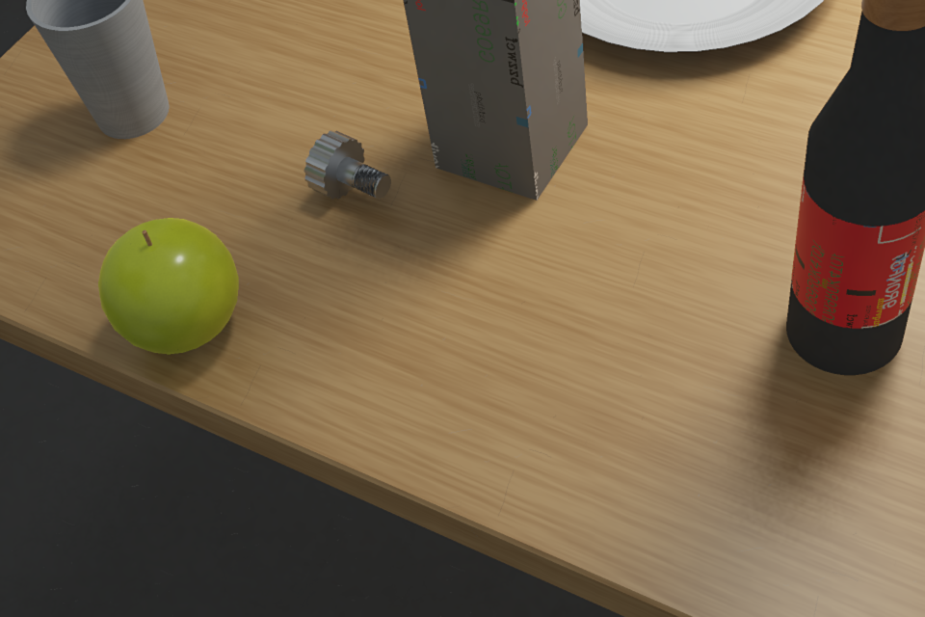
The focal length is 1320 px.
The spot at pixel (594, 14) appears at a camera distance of 0.86 metres.
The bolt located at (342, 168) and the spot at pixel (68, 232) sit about 0.18 metres from each other.
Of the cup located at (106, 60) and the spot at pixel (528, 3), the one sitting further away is the cup located at (106, 60).
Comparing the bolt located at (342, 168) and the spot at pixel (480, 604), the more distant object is the spot at pixel (480, 604).
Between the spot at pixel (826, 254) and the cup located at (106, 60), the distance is 0.44 metres.
